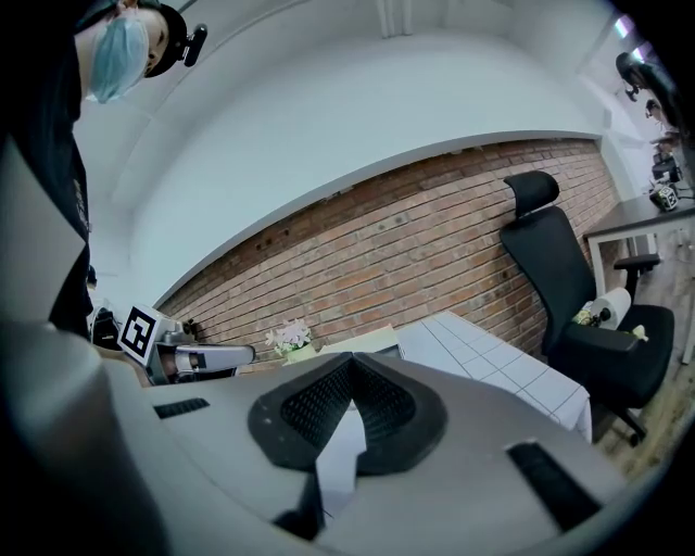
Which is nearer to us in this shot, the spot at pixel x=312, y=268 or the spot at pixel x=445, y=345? Between the spot at pixel x=312, y=268 and the spot at pixel x=445, y=345, the one that comes first in depth is the spot at pixel x=445, y=345.
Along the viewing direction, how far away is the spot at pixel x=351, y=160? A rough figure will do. The range from the camera to the spot at pixel x=351, y=160 is 61 centimetres.
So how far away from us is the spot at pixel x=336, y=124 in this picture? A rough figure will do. From where the picture was taken, the spot at pixel x=336, y=124 is about 62 centimetres away.
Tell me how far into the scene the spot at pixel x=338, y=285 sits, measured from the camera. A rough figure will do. As far as I can tell, the spot at pixel x=338, y=285 is 75 centimetres from the camera.
